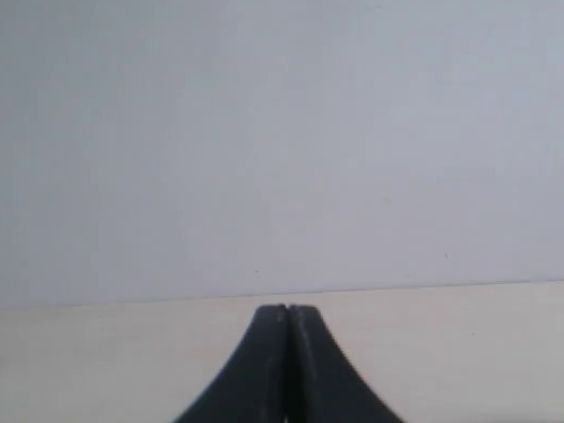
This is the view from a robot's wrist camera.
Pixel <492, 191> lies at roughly 26.3 inches from the camera.
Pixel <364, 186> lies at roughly 26.1 inches from the camera.
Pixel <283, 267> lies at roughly 27.4 inches from the camera.
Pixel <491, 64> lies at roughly 24.2 inches from the camera.
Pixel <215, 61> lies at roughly 23.9 inches from the camera.
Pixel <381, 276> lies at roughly 27.7 inches from the camera.
